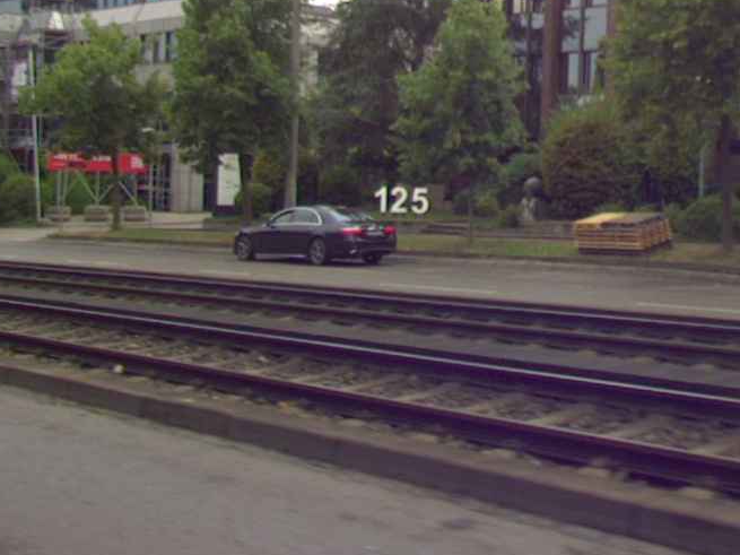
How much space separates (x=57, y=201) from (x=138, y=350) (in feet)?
155

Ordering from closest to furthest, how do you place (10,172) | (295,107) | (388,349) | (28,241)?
(388,349)
(295,107)
(28,241)
(10,172)

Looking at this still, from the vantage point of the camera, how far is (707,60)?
73.7 feet

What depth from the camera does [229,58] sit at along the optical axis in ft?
117

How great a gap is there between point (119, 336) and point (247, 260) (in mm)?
18633

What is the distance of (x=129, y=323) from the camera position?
14.3 meters

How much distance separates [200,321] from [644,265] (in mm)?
14013

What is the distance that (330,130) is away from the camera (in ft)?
145

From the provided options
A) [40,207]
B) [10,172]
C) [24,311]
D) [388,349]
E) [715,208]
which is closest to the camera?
[388,349]

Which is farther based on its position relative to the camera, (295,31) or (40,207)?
(40,207)

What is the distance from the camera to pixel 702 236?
28736 millimetres

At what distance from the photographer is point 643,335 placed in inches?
466

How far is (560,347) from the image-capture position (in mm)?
10856

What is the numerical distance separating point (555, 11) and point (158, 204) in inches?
1108

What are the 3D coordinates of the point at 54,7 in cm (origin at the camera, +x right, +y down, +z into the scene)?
(-2089, -1780, 7866)

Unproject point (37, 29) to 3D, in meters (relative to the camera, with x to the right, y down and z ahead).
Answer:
(-19.50, -14.46, 70.01)

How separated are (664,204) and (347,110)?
17.1 metres

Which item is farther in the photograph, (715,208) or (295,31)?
(295,31)

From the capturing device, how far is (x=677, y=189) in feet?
111

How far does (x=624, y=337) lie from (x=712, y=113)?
13711mm

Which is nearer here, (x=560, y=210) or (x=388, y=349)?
(x=388, y=349)

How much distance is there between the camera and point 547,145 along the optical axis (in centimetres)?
3501

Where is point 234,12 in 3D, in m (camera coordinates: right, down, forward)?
(-4.47, -8.66, 38.35)
